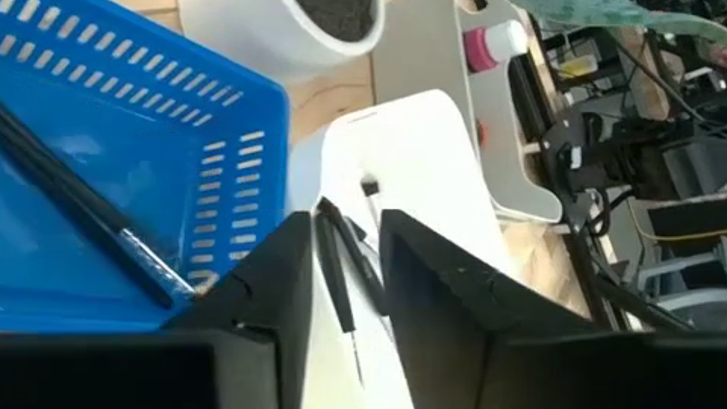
### If the camera rolled a full turn around its lens axis, which side of the image would the blue basket at x=179, y=93 be on, left or right?
Left.

### Reading the photo right to left like a line of Arabic text, do you come to the long brush at x=47, y=170 before or after the photo's centre?
After.

